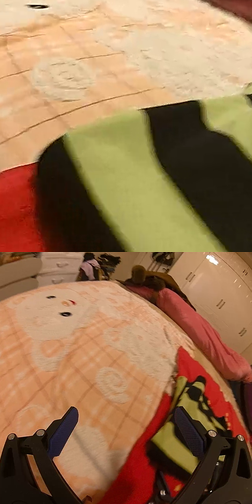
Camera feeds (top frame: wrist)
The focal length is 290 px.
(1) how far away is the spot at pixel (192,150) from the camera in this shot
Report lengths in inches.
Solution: approximately 5.4 inches
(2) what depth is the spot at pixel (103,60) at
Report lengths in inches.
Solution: approximately 11.3 inches
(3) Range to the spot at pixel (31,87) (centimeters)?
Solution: approximately 22.2 centimeters
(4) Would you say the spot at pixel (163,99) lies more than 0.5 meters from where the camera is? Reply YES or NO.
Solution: NO
